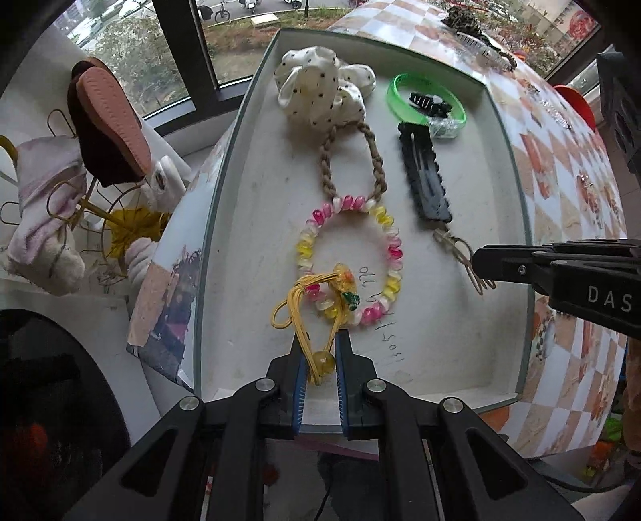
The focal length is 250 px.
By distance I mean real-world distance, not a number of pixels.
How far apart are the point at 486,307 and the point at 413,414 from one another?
13.4 centimetres

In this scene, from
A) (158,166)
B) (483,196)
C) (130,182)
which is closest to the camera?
(483,196)

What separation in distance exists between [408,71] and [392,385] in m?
0.255

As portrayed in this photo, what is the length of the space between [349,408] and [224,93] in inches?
32.96

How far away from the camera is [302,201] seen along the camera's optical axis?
5.84 inches

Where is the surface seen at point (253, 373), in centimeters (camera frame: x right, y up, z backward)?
(-4.0, -5.8, -13.2)

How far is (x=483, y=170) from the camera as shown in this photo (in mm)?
173

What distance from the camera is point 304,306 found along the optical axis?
0.460 ft

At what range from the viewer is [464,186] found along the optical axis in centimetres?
16.6

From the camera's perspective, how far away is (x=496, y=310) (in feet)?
0.518

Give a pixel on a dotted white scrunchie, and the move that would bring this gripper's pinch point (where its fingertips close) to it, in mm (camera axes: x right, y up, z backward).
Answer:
(320, 88), offset (-1, 139, 20)

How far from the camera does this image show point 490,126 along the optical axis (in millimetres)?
165

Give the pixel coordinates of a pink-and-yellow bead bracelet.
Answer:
(390, 256)

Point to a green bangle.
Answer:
(424, 100)

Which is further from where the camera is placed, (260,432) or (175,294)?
(175,294)

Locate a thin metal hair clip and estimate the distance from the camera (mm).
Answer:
(460, 249), 158 mm

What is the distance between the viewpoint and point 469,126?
0.179m

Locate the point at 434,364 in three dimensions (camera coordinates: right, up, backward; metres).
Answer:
(0.075, -0.061, -0.146)

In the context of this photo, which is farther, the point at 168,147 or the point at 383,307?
the point at 168,147

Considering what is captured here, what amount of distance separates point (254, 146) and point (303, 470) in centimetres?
83.8

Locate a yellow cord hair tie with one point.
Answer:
(316, 320)

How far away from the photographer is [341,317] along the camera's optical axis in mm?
133

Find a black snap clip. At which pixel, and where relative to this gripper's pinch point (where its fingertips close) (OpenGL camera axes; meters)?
(424, 176), offset (0.072, 0.103, -0.024)
